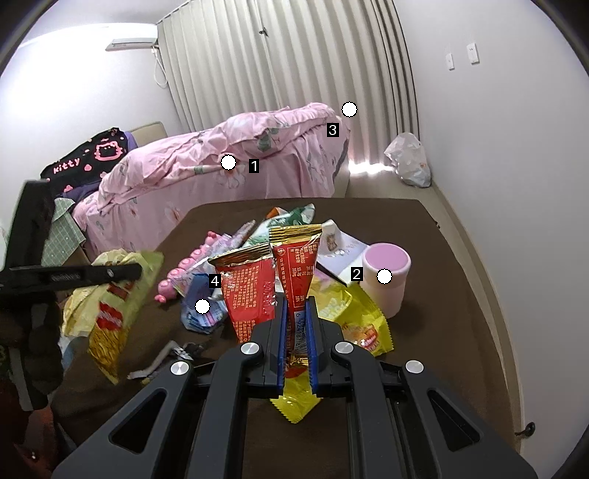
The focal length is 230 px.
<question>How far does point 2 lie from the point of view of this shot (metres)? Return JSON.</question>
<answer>{"result_m": 0.194}</answer>
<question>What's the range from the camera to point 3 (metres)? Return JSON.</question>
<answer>{"result_m": 1.862}</answer>
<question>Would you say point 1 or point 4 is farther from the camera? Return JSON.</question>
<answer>{"result": "point 1"}</answer>
